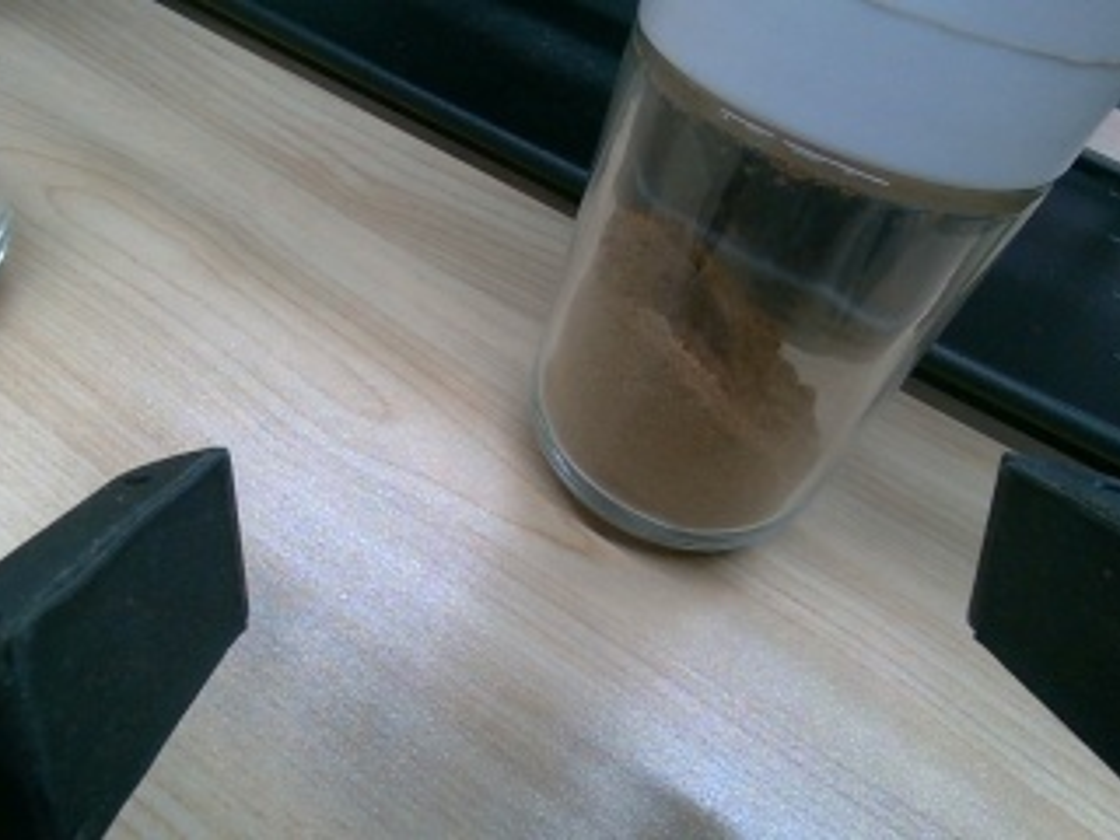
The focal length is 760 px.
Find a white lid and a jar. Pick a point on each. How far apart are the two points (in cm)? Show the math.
White lid: pixel (957, 92), depth ≈ 7.6 cm
Jar: pixel (841, 141), depth ≈ 8.2 cm
Offset across the image ≈ 1.0 cm
Depth offset = 8.2 − 7.6 = 0.6 cm
Straight-line distance = √(offset across the image² + depth offset²) = √(1.0² + 0.6²) = 1.2 cm
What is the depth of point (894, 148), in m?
0.081
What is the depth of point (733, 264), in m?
0.099
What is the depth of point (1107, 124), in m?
0.403
